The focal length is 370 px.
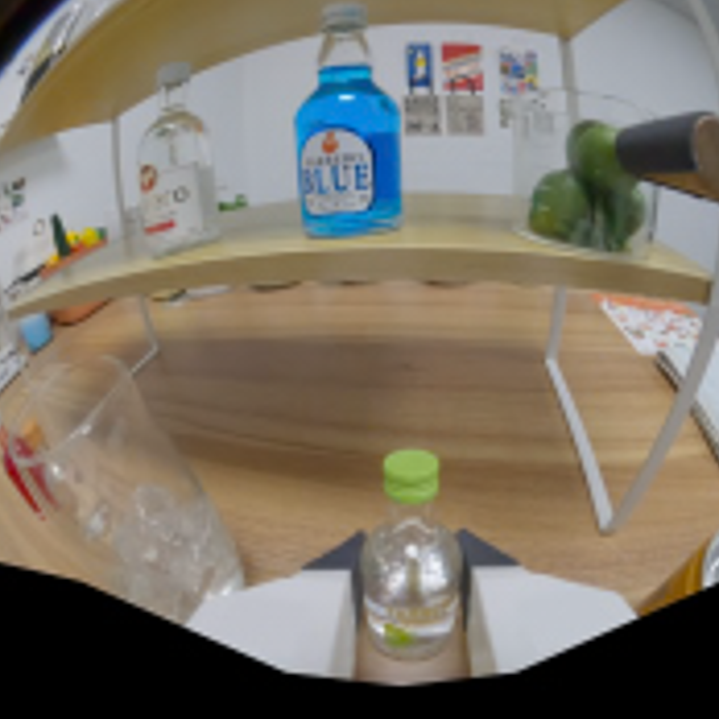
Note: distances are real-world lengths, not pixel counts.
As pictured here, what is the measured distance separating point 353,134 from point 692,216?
2.46 meters

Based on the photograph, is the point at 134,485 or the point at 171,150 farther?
the point at 171,150

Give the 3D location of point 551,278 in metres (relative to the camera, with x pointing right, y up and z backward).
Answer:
(0.059, 0.025, -0.099)

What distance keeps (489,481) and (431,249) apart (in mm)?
169

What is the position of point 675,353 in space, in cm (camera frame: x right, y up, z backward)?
(33.1, 0.7, -27.2)

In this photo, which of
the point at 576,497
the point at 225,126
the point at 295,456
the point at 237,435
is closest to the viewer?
the point at 576,497

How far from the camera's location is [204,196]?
0.464ft

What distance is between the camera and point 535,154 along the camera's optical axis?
0.10 meters

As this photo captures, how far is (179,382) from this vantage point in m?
0.36

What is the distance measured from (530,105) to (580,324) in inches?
14.74

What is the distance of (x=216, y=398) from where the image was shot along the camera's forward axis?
32.6cm

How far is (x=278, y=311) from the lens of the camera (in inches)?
19.54

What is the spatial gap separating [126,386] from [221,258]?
5.6cm

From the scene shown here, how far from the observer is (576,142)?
8.0cm

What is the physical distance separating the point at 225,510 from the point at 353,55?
0.26m

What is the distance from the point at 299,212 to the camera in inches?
8.20

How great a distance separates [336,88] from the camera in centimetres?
10.0

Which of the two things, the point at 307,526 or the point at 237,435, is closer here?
the point at 307,526

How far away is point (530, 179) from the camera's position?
0.10 m

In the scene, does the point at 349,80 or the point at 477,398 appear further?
the point at 477,398

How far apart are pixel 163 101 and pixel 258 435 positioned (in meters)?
0.24

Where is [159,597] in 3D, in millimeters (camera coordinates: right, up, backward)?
(-83, -92, -101)

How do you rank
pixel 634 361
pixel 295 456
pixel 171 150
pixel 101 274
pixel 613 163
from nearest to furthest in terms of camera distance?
pixel 613 163 < pixel 171 150 < pixel 101 274 < pixel 295 456 < pixel 634 361
